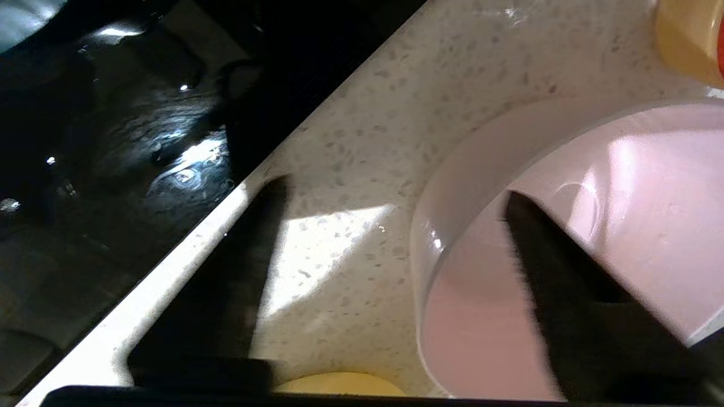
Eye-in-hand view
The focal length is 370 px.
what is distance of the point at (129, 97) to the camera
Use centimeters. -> 9.6 cm
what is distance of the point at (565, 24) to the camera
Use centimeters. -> 11.6 cm
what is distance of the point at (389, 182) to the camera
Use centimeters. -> 12.8 cm
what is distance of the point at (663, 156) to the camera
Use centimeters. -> 13.4 cm
